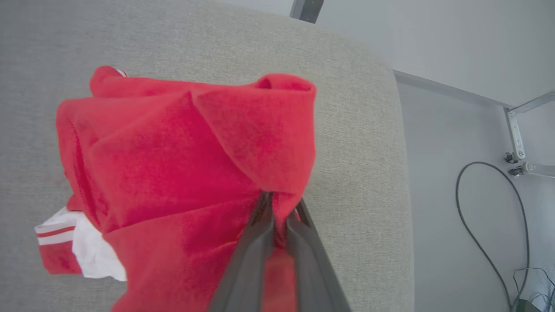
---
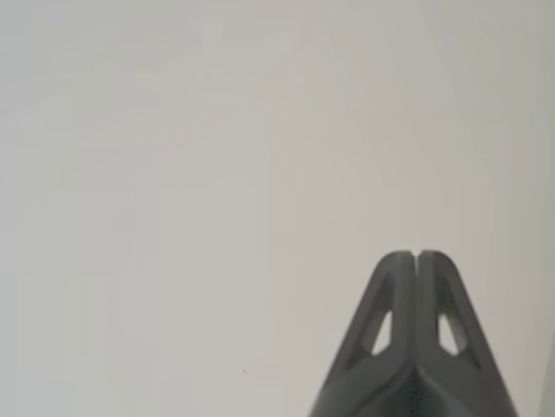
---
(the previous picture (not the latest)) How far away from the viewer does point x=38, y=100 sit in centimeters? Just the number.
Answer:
19.5
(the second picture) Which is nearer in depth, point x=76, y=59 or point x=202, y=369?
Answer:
point x=76, y=59
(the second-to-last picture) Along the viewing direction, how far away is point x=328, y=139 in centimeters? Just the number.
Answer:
26.2
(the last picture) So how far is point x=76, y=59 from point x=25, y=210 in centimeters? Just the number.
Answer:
17.0
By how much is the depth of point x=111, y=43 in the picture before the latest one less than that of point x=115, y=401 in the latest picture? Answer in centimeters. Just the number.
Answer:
57.9
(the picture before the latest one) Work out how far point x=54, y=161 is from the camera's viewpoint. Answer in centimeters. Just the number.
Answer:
18.5
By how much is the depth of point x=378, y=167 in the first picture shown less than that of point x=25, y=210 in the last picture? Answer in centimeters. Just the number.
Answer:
41.7
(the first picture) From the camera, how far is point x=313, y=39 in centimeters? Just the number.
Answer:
31.9
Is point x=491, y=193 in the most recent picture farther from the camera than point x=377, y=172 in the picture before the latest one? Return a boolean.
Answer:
True
